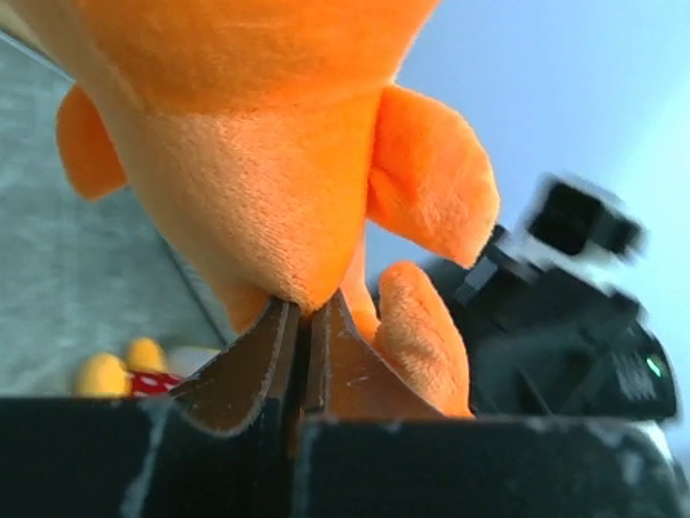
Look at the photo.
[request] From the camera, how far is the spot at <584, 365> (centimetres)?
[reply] That's 30.4 centimetres.
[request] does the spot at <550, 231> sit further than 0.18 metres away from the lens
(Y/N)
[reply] Y
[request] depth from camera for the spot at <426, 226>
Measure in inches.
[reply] About 4.6 inches from the camera.
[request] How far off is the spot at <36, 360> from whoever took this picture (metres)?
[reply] Estimated at 0.442 metres.
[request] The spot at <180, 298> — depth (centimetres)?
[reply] The spot at <180, 298> sits about 64.3 centimetres away.
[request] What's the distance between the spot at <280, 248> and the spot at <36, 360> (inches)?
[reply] ~15.8 inches
